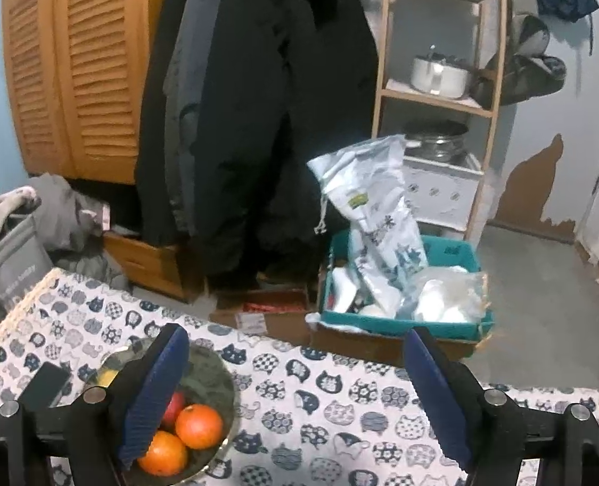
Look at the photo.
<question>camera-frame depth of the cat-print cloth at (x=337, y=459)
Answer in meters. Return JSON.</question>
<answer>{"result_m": 0.355}</answer>
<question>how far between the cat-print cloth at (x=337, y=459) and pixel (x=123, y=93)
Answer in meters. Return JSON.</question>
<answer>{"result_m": 0.877}</answer>
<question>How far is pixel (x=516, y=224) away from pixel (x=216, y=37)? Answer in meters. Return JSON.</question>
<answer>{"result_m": 1.707}</answer>
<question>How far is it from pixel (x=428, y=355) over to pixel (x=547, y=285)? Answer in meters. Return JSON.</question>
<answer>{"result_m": 1.537}</answer>
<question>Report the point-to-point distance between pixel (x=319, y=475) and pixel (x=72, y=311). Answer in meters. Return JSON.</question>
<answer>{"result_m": 0.531}</answer>
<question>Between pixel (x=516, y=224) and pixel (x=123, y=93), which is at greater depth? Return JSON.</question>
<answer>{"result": "pixel (x=516, y=224)"}</answer>
